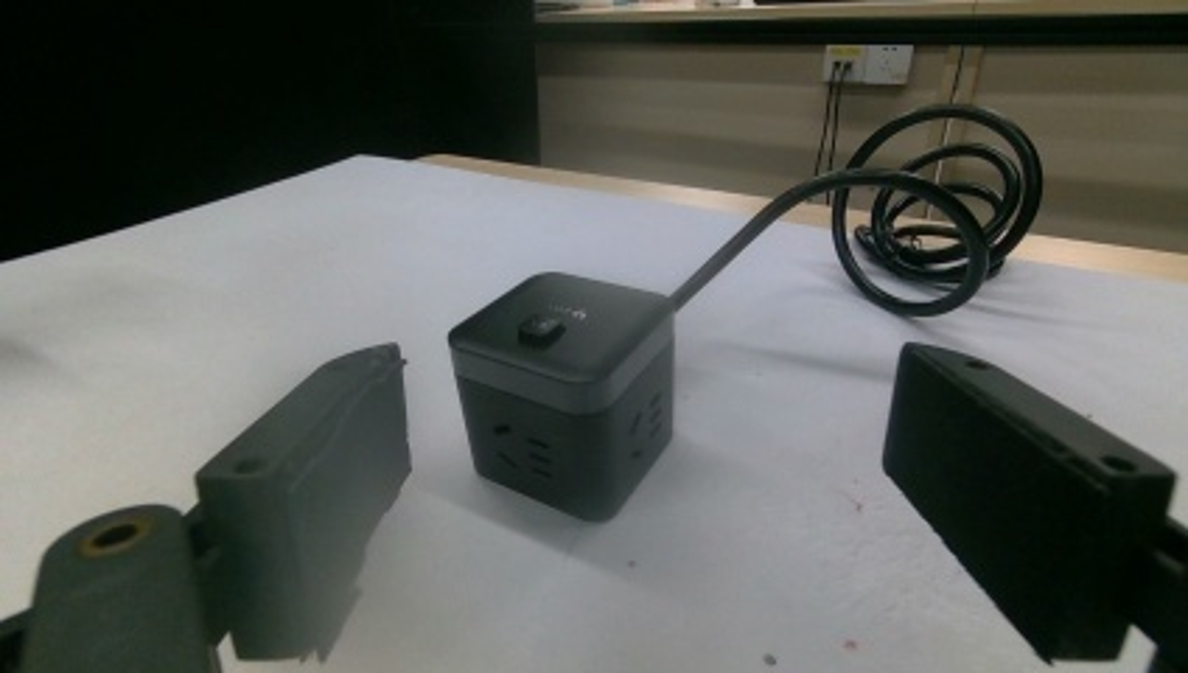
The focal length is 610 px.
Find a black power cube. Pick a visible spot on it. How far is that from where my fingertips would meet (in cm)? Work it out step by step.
Where the fingertips would meet: pixel (640, 383), depth ≈ 11.2 cm
Black power cube: pixel (561, 351), depth ≈ 18.1 cm
Forward = object depth - fingertip depth = 18.1 - 11.2 = 6.9 cm
Right of the fingertips ≈ -1.8 cm
Down from the fingertips ≈ -0.4 cm
Total distance = √(forward² + right² + down²) = √(6.9² + (-1.8)² + (-0.4)²) = 7.1 cm
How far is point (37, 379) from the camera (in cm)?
29.5
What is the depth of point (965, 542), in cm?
8.1
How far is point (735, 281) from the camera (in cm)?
33.9
